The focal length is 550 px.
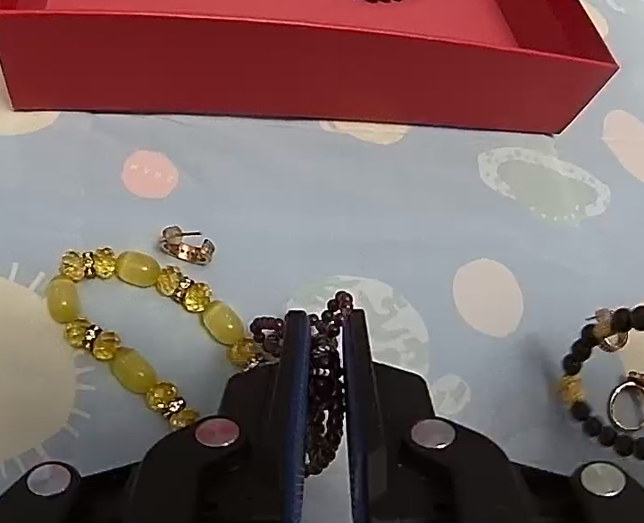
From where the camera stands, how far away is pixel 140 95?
17.9cm

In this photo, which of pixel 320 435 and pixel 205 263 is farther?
pixel 205 263

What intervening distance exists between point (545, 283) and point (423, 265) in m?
0.054

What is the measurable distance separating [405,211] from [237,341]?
0.264 feet

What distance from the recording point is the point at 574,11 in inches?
8.56

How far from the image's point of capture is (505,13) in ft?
0.889

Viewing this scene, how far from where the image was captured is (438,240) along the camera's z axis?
0.201 m

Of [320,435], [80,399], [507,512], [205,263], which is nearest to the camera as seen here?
[507,512]

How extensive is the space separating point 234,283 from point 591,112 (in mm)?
210

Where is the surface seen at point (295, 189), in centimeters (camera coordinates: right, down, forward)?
(-1.0, -2.5, 19.4)

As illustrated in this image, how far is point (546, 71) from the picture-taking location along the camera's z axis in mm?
195

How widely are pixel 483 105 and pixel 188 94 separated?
118 millimetres

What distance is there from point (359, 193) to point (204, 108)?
0.065m

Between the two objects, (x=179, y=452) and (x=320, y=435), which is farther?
(x=320, y=435)

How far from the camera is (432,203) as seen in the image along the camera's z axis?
0.207 metres

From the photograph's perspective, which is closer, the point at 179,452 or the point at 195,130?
the point at 179,452

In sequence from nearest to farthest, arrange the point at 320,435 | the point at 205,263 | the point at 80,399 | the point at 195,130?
the point at 320,435, the point at 80,399, the point at 205,263, the point at 195,130

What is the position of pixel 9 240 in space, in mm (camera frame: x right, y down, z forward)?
(-101, -4, 158)

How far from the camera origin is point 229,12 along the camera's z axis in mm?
221

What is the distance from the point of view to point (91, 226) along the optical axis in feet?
0.551

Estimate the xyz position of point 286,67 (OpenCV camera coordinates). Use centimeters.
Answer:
(-1.2, -6.5, 17.7)

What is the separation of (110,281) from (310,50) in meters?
0.098

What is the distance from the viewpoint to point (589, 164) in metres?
0.243
